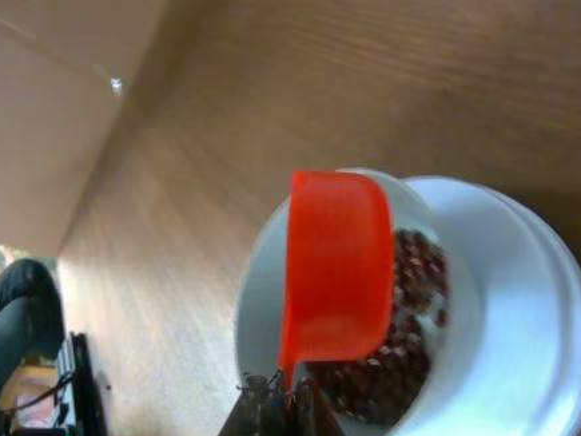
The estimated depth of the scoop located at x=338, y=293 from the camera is 100 mm.
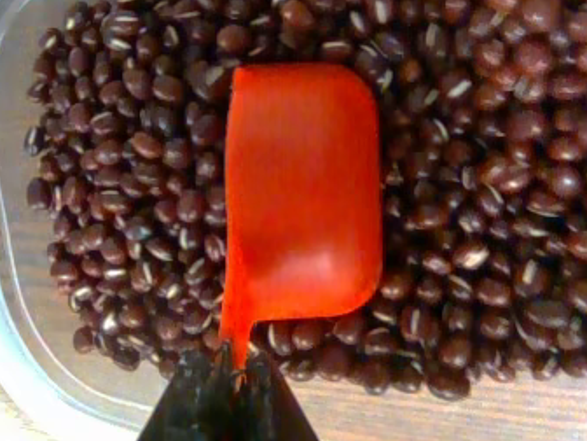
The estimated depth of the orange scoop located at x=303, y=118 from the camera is 106 mm.
